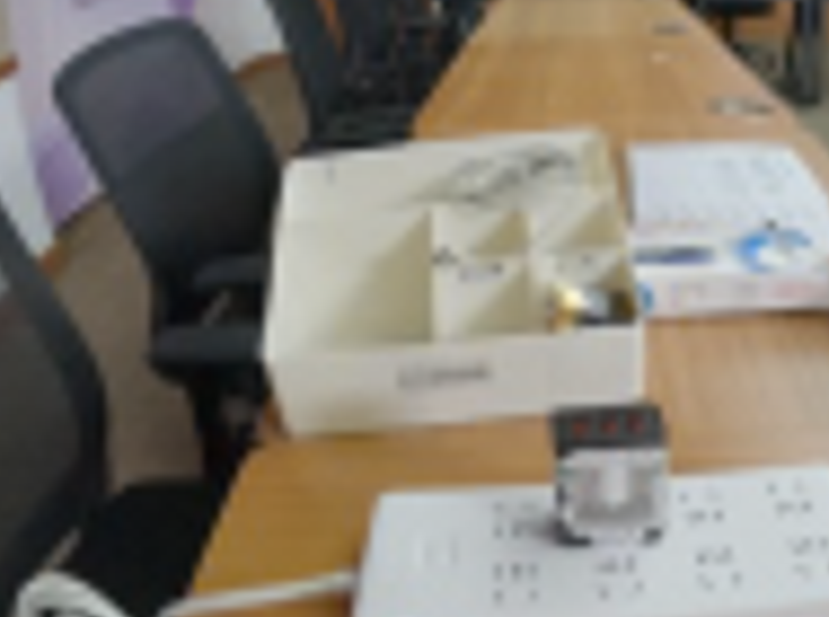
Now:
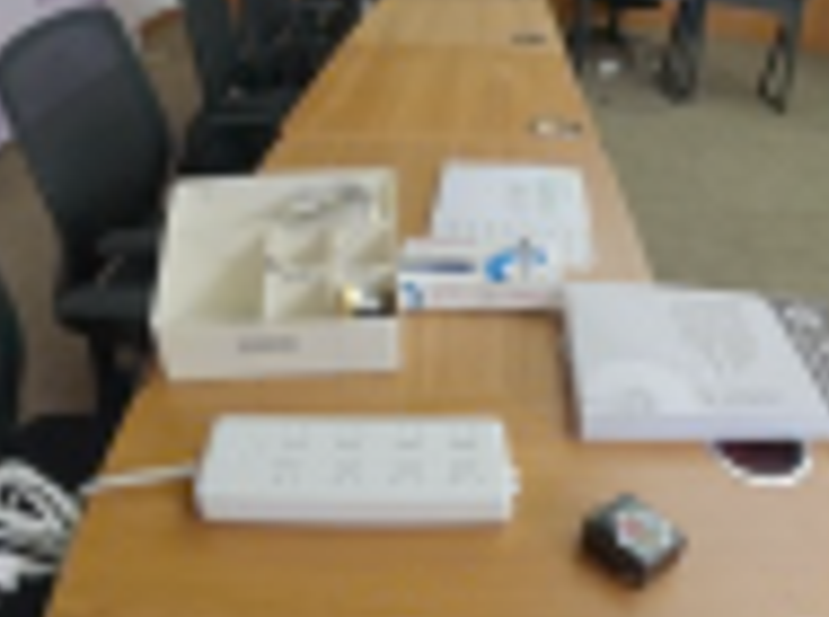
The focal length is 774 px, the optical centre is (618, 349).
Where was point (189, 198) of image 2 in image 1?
[309, 178]
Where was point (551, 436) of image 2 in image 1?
out of view
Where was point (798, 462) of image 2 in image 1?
out of view
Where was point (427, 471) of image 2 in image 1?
[751, 558]
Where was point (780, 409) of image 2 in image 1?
out of view
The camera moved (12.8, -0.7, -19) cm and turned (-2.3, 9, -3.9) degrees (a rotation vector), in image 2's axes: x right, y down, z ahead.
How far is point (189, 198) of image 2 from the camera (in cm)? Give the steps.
Match in image 1: (309, 178)
Lens distortion: too large to triangulate
Depth by eye: about 61.8 cm
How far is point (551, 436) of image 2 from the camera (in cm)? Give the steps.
Match in image 1: out of view, so can't triangulate
Depth by eye: about 59.8 cm
